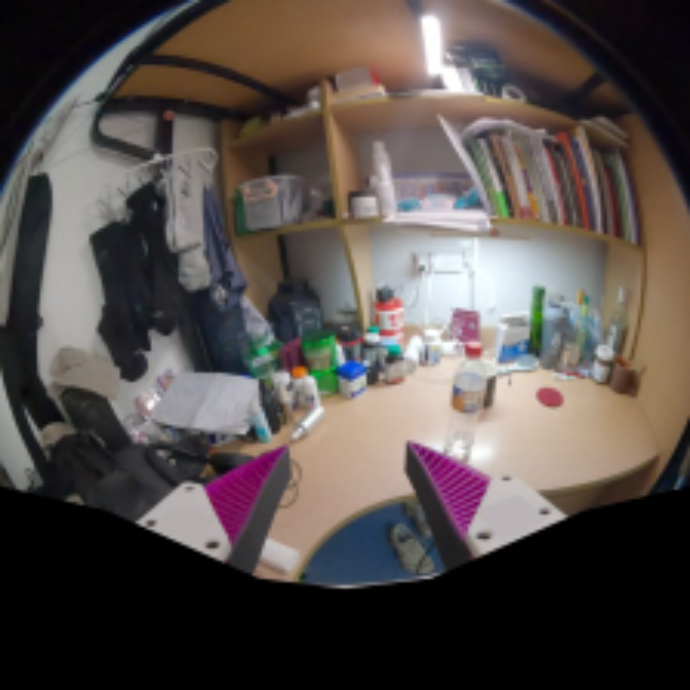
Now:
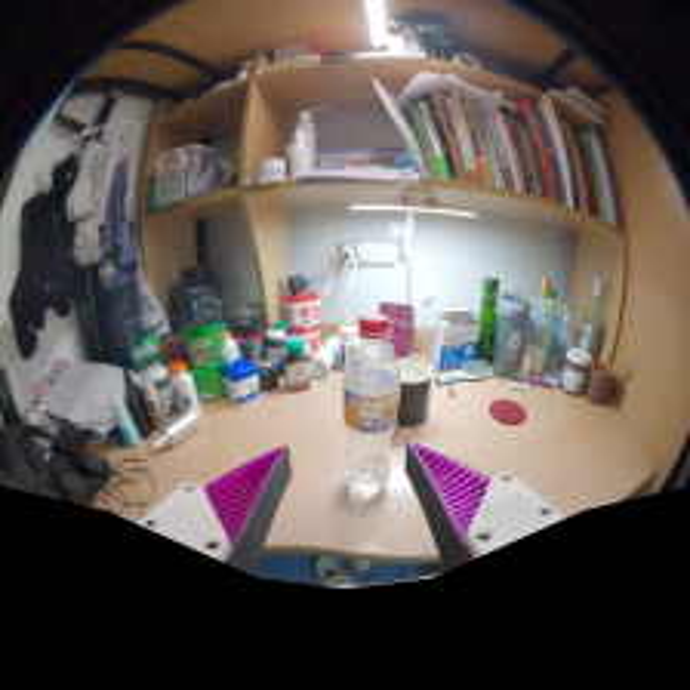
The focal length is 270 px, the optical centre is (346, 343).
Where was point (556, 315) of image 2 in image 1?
[589, 317]
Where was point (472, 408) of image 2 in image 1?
[524, 393]
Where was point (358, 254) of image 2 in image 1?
[432, 266]
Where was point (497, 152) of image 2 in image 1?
[543, 186]
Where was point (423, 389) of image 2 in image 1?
[492, 381]
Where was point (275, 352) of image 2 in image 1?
[372, 353]
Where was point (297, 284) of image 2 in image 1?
[385, 295]
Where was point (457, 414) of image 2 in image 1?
[514, 399]
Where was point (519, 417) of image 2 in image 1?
[558, 401]
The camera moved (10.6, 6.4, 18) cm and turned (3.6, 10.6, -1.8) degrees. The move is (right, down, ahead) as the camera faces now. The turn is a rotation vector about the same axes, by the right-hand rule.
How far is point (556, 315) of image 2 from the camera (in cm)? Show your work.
Same point in image 1: (589, 317)
Lens distortion: too large to triangulate
Depth by eye ≈ 60.9 cm
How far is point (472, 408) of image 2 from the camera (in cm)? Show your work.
Same point in image 1: (524, 393)
Lens distortion: too large to triangulate
Depth by eye ≈ 53.6 cm
